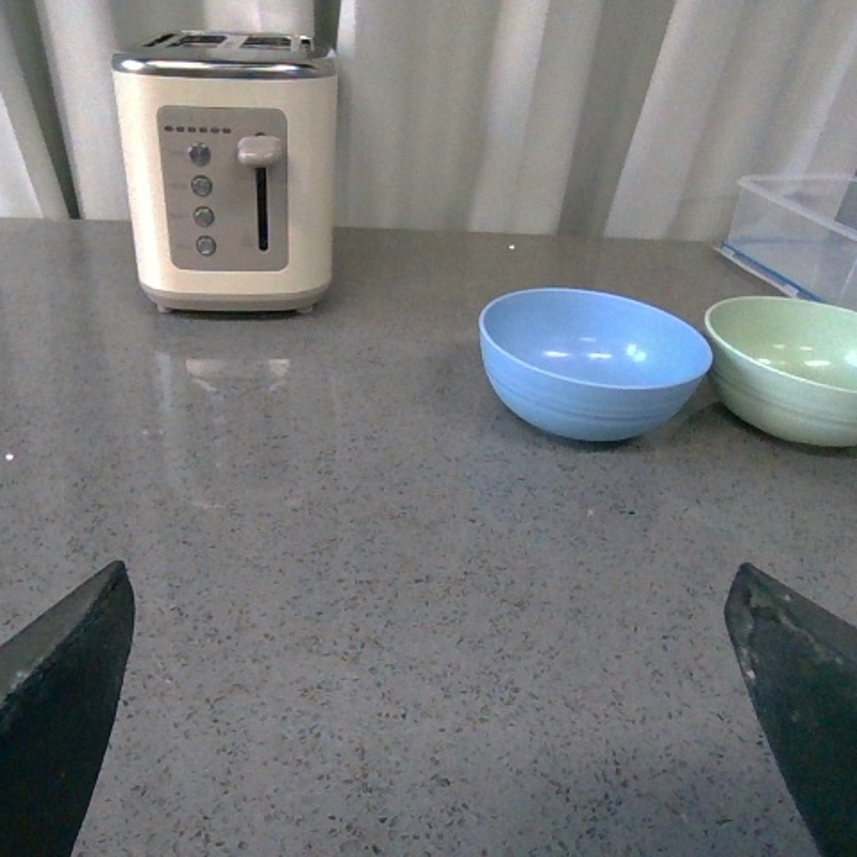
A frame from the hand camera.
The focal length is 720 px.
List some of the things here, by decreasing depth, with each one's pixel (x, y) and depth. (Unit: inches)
- blue bowl: [579, 365]; 18.7 in
- cream toaster: [229, 138]; 18.5 in

